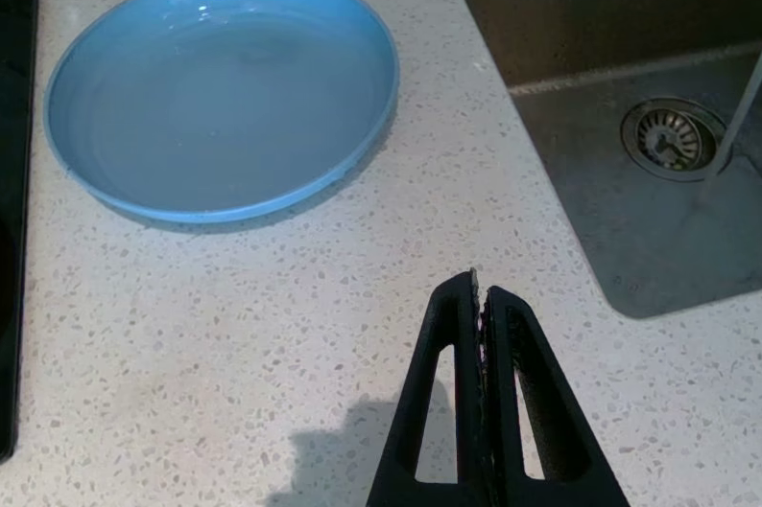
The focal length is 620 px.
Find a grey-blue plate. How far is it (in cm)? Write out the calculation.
Pixel: (223, 86)
Edges: (45, 116), (398, 77)
Size in pixels = sqrt((398 - 45)**2 + (116 - 77)**2) = 355 px
Actual size ~ 19.9 cm
Distance from the camera = focal length * actual size / size in pixels = 620 * 19.9 / 355 = 34.8 cm
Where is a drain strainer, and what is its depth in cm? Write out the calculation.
Pixel: (670, 129)
Edges: (625, 118), (713, 154)
Size in pixels = sqrt((713 - 625)**2 + (154 - 118)**2) = 95 px
Actual size ~ 9.8 cm
Distance from the camera = focal length * actual size / size in pixels = 620 * 9.8 / 95 = 64.0 cm
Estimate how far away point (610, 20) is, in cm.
63.9
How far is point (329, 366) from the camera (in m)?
0.30
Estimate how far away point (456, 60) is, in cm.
39.9
